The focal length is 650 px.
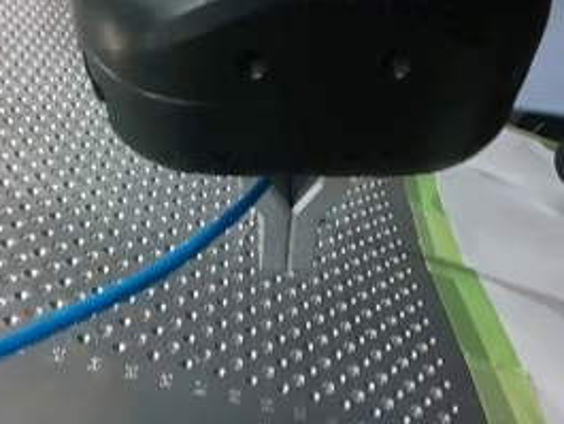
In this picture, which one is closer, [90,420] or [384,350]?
[90,420]

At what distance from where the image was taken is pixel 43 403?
0.310 meters

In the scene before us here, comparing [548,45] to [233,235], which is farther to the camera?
[548,45]

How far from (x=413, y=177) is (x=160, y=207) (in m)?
0.324

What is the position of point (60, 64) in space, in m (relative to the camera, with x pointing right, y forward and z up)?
(-0.209, 0.603, 0.139)

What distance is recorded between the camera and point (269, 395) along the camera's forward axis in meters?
0.373

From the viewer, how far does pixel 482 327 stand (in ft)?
1.707

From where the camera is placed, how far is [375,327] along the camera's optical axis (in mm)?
466

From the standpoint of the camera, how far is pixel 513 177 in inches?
32.78

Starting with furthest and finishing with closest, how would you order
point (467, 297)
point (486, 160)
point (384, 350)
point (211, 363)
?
point (486, 160) > point (467, 297) > point (384, 350) > point (211, 363)

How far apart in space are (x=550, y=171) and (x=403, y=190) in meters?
0.343

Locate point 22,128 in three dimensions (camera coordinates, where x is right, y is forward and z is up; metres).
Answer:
(-0.202, 0.493, 0.065)

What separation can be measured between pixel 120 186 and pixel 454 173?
0.430 metres

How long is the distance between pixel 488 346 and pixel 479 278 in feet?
0.315

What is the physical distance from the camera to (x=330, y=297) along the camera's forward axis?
0.473 meters

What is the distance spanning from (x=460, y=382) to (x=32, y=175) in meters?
0.332

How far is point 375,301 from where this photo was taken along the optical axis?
490 mm

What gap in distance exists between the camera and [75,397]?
0.320 meters

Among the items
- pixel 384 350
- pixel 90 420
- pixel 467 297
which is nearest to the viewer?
pixel 90 420

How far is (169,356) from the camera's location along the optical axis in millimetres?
366

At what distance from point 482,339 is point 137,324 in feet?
0.894

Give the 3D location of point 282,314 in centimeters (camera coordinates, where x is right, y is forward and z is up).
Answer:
(0.0, 43.5, -6.9)

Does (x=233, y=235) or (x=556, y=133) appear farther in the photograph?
(x=556, y=133)
